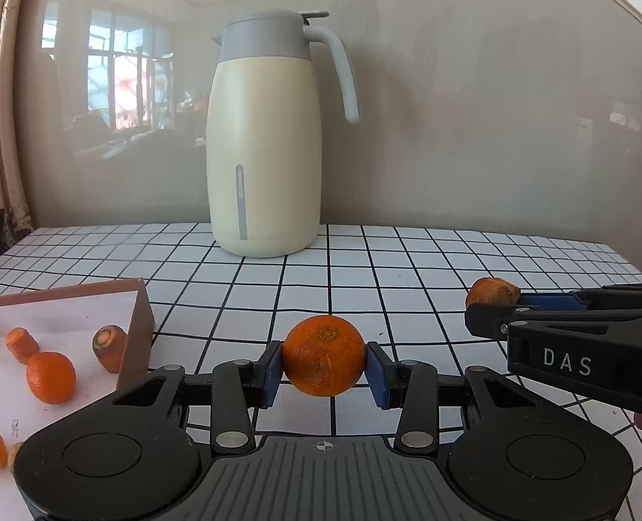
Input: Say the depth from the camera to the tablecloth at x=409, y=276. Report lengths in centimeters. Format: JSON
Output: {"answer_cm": 32.1}
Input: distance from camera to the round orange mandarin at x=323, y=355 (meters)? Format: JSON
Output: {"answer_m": 0.129}
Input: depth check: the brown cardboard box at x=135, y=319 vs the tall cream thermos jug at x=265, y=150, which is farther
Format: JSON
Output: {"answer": "tall cream thermos jug"}
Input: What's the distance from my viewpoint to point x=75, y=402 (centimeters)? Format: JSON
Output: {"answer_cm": 15.1}
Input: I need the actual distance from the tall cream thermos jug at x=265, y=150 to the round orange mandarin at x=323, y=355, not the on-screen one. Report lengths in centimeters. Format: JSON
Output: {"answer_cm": 22.6}
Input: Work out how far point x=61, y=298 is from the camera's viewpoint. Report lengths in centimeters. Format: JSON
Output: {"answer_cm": 19.7}
